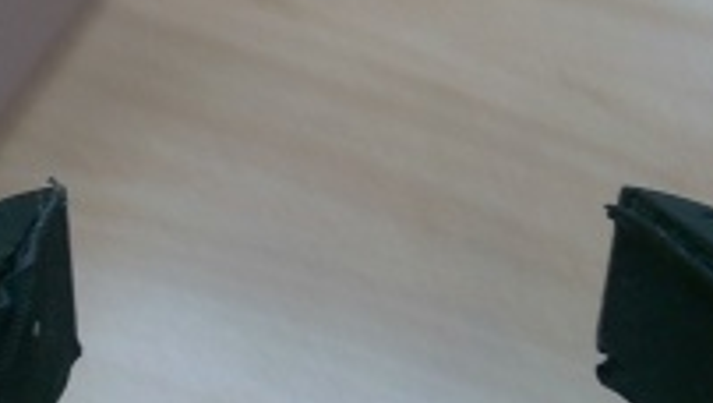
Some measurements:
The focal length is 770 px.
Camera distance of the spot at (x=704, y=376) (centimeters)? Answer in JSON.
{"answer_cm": 8.4}

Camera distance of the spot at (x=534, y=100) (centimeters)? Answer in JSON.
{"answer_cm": 27.0}

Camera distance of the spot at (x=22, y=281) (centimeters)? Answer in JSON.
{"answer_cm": 7.7}

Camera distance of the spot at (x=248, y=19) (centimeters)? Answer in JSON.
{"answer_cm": 27.8}

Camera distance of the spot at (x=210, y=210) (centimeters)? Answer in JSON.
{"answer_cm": 23.7}

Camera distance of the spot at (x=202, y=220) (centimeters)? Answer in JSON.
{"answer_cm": 23.5}

